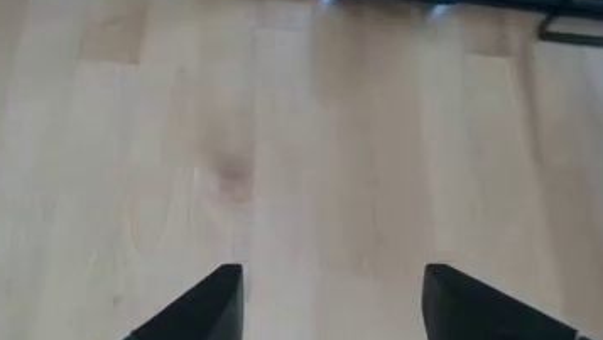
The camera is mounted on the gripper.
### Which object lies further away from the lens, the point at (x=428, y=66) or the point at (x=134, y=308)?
point at (x=428, y=66)

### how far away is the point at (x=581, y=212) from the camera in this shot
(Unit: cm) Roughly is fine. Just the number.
46

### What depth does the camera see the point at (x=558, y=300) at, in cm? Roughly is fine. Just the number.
42

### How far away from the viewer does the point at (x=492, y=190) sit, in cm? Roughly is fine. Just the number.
45

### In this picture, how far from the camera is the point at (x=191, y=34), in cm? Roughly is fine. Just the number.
46

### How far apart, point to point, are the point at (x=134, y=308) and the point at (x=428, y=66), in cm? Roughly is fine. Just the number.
32

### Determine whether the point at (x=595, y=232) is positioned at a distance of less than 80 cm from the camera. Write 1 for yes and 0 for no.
1

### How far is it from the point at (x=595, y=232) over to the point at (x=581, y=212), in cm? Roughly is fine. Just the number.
2

